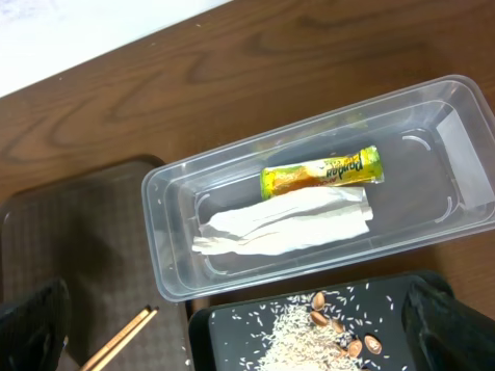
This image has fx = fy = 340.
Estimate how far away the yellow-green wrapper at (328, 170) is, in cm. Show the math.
True span ≈ 12.8 cm
Endpoints: (261, 181), (380, 163)
Span in pixels = sqrt((380 - 261)^2 + (181 - 163)^2) = 120 px
Depth = focal length * true span / span in pixels = 340 * 12.8 / 120 = 36.3 cm
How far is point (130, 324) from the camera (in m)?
0.427
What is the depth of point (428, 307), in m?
0.083
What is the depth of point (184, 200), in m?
0.417
